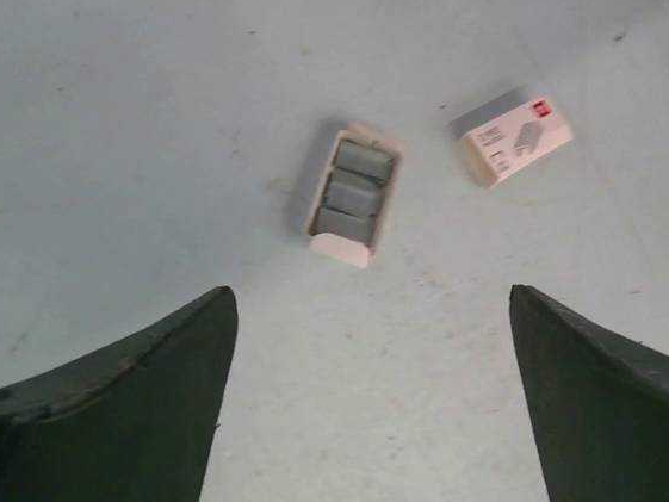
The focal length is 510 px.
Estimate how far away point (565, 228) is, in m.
0.29
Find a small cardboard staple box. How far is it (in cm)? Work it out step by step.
Pixel: (514, 140)
Edge pixels: (502, 116), (529, 162)
Size in pixels = √((529 − 502)² + (162 − 116)²) = 53 px
Real size ≈ 2.8 cm
Depth = focal length × real size / size in pixels = 510 × 2.8 / 53 = 26.9 cm
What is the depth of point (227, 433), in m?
0.23
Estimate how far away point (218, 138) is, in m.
0.24
